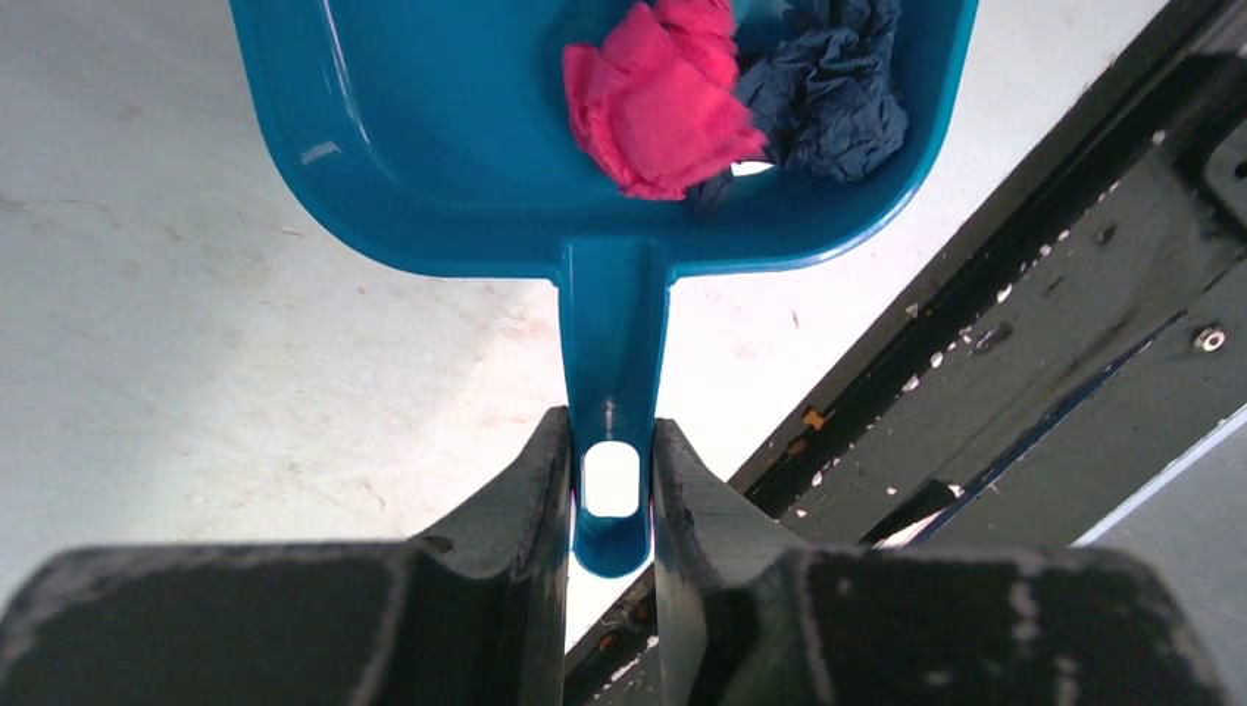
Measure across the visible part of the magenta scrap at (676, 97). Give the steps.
Physical span ≈ 3.0 cm
Edge pixels: (571, 124), (735, 82)
Span in the image = √((735 - 571)² + (124 - 82)²) = 169 px
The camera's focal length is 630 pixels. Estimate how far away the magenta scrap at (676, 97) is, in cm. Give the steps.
Depth = focal length · physical span / span in the image = 630 · 3.0 / 169 = 11.2 cm
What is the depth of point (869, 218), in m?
0.11
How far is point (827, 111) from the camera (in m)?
0.11
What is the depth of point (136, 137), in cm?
19.7
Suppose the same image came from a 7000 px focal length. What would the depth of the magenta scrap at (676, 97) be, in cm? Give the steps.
Depth = focal length · physical span / span in the image = 7000 · 3.0 / 169 = 124.3 cm
